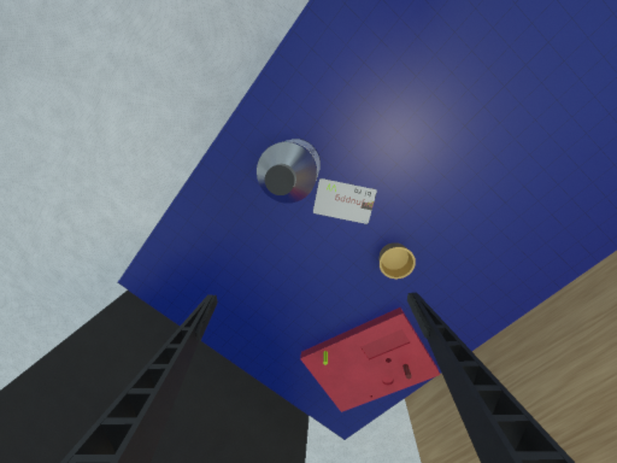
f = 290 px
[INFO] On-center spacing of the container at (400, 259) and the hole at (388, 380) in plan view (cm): 23.8
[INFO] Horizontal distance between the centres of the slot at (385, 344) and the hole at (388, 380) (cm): 8.0
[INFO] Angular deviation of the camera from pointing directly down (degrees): 20
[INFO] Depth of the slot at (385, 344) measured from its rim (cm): 0.3
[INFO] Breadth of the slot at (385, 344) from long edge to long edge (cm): 3.2
